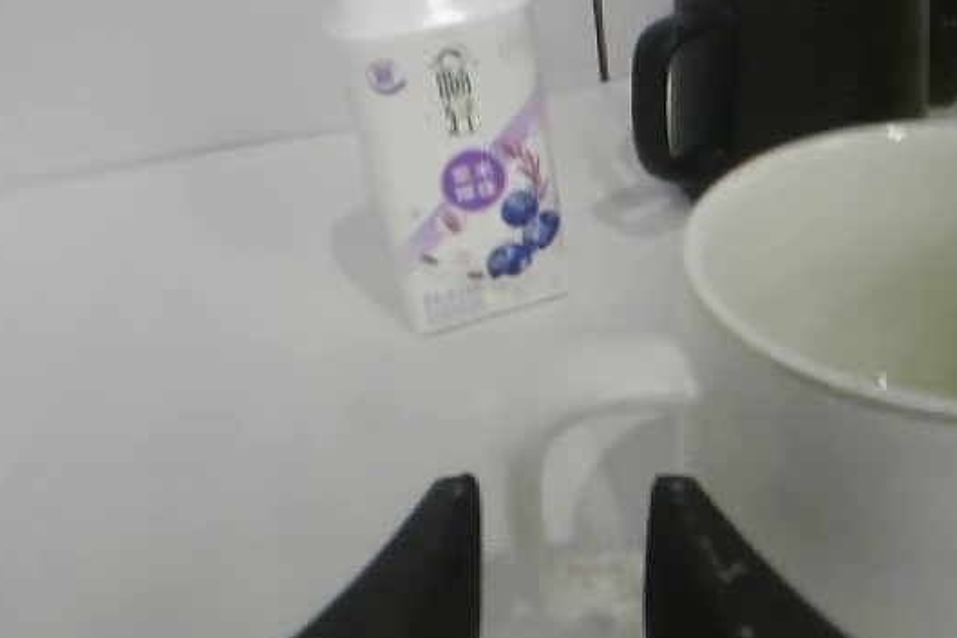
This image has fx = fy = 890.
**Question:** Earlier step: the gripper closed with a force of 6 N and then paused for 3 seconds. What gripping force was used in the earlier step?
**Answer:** The gripper closed with a force of 6 N.

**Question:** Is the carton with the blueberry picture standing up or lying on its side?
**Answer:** Standing upright

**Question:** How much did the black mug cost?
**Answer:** I can't tell the black mug's price from a photo.

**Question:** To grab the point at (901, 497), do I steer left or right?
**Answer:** Right, I think.

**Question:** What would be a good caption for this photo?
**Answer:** A gripper reaches toward the handle of a white mug, with a blueberry-decorated carton and a black mug nearby.

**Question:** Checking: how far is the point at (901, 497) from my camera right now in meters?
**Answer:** It's roughly 0.105 metres from the lens.

